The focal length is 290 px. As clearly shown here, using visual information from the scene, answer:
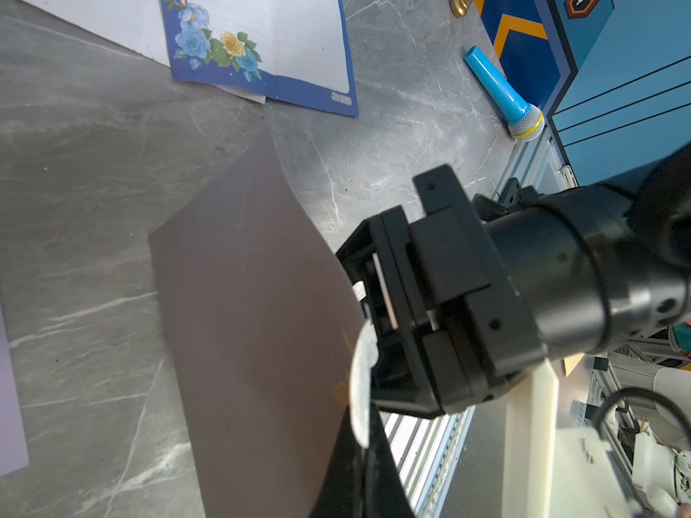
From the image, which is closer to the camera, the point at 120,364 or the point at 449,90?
the point at 120,364

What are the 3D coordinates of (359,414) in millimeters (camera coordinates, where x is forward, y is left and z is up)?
(77, -4, -38)

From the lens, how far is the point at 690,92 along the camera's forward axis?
427 millimetres

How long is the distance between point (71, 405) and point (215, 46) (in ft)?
0.802

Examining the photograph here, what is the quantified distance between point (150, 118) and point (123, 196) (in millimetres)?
54

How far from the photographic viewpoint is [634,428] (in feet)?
2.230

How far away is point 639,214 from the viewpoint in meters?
0.097

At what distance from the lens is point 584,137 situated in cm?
55.6

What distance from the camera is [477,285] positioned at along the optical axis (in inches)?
3.67

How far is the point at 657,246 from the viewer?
0.095 m

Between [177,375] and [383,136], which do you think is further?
[383,136]

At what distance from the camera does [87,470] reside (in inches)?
7.05

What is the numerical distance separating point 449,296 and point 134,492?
0.225 m

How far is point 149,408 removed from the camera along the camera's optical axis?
0.641ft

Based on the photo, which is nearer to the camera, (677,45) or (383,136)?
(383,136)

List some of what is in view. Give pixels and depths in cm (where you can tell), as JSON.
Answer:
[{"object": "letter paper", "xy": [262, 49], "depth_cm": 25.1}, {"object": "round seal", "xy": [359, 386]}, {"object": "brown-grey sheet", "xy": [249, 313]}, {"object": "blue toy microphone", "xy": [503, 96], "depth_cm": 43.5}]

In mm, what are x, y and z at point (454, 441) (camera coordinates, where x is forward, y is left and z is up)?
(354, -137, -211)

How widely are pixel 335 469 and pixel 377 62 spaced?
1.195 feet
